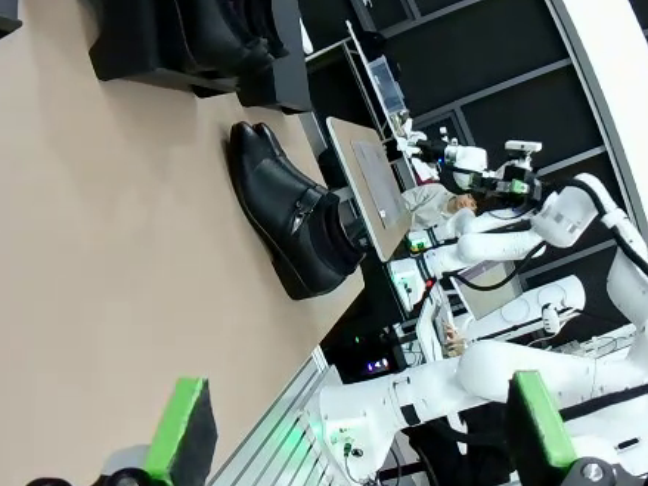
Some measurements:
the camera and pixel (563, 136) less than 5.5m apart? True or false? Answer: True.
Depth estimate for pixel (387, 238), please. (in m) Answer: Estimated at 2.25m.
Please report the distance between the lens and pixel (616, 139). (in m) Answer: The camera is 3.99m from pixel (616, 139).
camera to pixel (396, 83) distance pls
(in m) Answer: About 4.78m from the camera.
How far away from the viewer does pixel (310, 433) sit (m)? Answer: The camera is 0.95m from pixel (310, 433).
